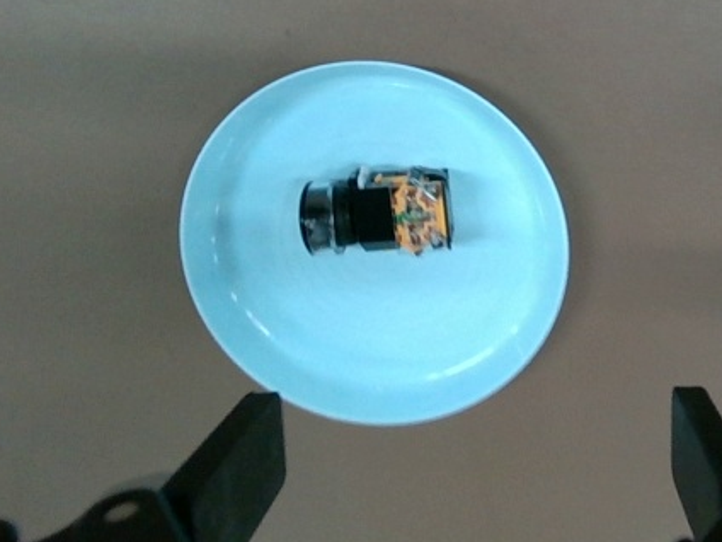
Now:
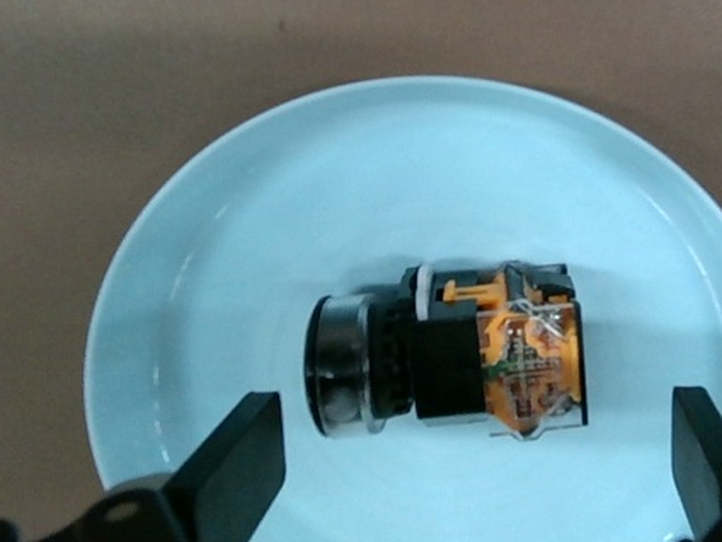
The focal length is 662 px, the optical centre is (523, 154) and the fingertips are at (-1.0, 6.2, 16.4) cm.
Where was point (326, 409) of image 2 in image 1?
[311, 238]
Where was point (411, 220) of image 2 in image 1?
[360, 142]
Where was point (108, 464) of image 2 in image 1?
[190, 268]
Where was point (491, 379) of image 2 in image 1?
[398, 222]
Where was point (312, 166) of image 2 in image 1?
[303, 111]
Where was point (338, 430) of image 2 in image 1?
[318, 252]
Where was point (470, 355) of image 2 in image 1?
[386, 208]
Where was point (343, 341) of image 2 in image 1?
[319, 204]
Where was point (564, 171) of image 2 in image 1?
[446, 115]
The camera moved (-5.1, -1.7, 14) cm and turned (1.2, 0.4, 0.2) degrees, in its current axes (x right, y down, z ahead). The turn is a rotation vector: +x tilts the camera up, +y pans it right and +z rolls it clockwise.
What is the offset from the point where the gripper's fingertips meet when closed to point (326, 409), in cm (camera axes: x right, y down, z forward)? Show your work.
Match in image 1: (311, 238)
Lens distortion: small
With the camera's turn undone = (311, 238) rotated by (-1.2, -0.4, -0.2) degrees = (306, 253)
Parallax in y = 253 − 409 = -156 px
Pixels from centre = 253 − 154 = 99 px
Depth = (focal length × move down − pixels from centre × move ahead) / parallax = (662 × (-1.7) − 99 × 14) / (-156) = (-1125.4 − 1386) / (-156) = -2511.4 / (-156) = 16.1 cm
Right of the camera = (x − centre x) × depth / focal length = (326 − 523) × 16.1 / 662 = -4.8 cm
Down from the camera = (y − centre y) × depth / focal length = (409 − 154) × 16.1 / 662 = 6.2 cm
Offset = (right, down, depth) − fingertips = (-4.8, 6.2, 16.1) − (-1.0, 6.2, 16.4) = (-3.8, 0.0, -0.3) cm
Would the fingertips close on that exact spot? maybe
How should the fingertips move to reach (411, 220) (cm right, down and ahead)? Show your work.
Match in image 1: (360, 142)
Lens distortion: small
With the camera's turn undone = (360, 142) rotated by (-1.2, -0.4, -0.2) degrees = (355, 156)
Parallax in y = 156 − 220 = -64 px
Pixels from centre = 156 − 154 = 2 px
Depth = (focal length × move down − pixels from centre × move ahead) / parallax = (662 × (-1.7) − 2 × 14) / (-64) = (-1125.4 − 28) / (-64) = -1153.4 / (-64) = 18.0 cm
Right of the camera = (x − centre x) × depth / focal length = (411 − 523) × 18.0 / 662 = -3.0 cm
Down from the camera = (y − centre y) × depth / focal length = (220 − 154) × 18.0 / 662 = 1.8 cm
Offset = (right, down, depth) − fingertips = (-3.0, 1.8, 18.0) − (-1.0, 6.2, 16.4) = (-2.0, -4.4, 1.6) cm
Would the fingertips close on that exact spot? no
